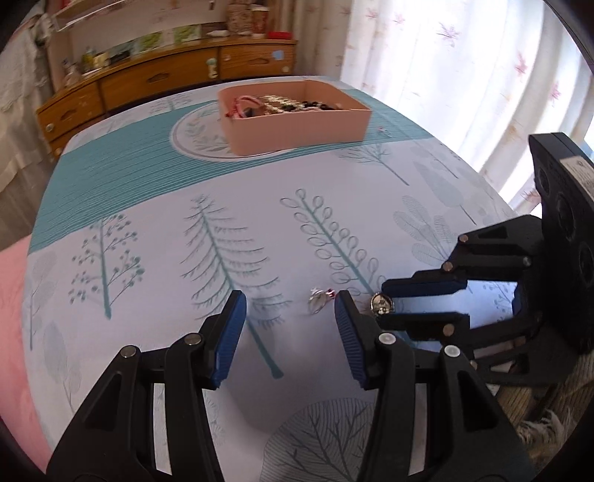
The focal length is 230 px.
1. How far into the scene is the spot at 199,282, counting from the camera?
14 centimetres
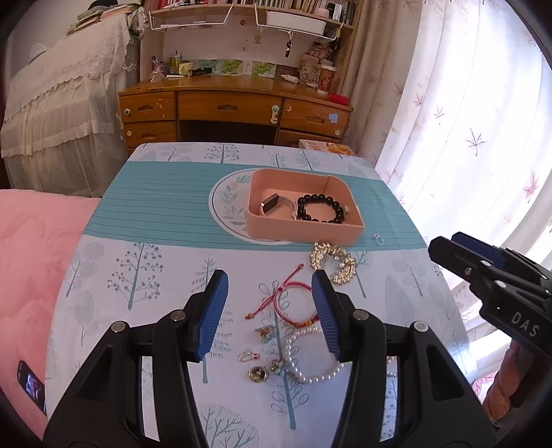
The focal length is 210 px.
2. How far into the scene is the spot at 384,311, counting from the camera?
24 centimetres
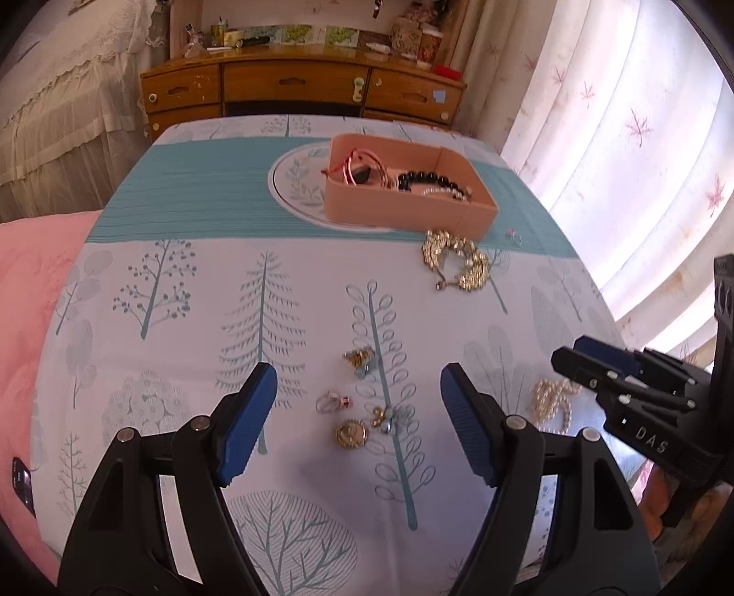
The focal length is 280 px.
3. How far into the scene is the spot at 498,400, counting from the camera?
18 centimetres
